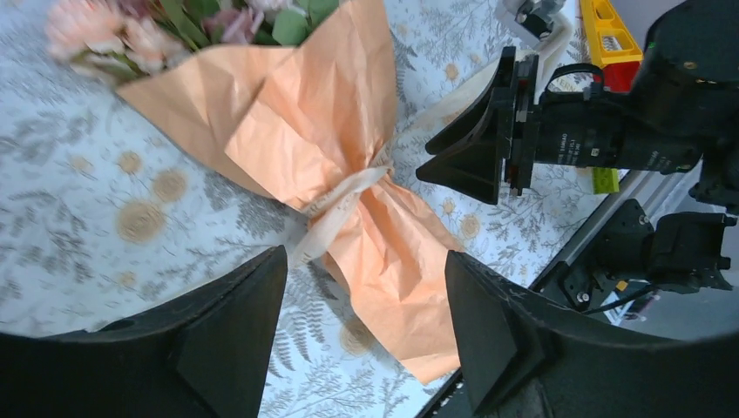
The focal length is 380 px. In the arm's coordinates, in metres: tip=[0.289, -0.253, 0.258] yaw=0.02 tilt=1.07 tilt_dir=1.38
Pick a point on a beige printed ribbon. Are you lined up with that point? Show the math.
Beige printed ribbon: pixel (335, 205)
Where the gripper would land if lowered vertically: (281, 266)
Gap right in the picture ≈ 0.034 m
Gap up in the picture ≈ 0.052 m
Picture right, in the arm's axes = (cos(yaw), sin(yaw)) = (cos(0.02), sin(0.02)) = (1.000, 0.020)
Picture up, in the arm's axes = (-sin(yaw), cos(yaw)) = (-0.020, 1.000)
Move = gap right * picture right + gap up * picture up = 0.034 * (1.000, 0.020) + 0.052 * (-0.020, 1.000) = (0.033, 0.053) m
New position = tip + move = (0.289, -0.253) + (0.033, 0.053) = (0.322, -0.200) m
Distance to move = sqrt(0.033^2 + 0.053^2) = 0.062 m
Lined up (within 0.02 m)? 0.062 >= 0.02, so no
